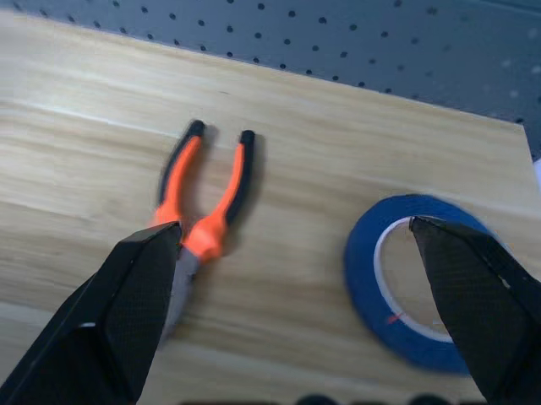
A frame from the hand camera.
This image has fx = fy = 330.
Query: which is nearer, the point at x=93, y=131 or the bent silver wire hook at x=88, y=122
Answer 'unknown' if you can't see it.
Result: unknown
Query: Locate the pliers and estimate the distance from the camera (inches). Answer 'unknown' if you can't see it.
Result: x=199, y=224, 7.4 inches
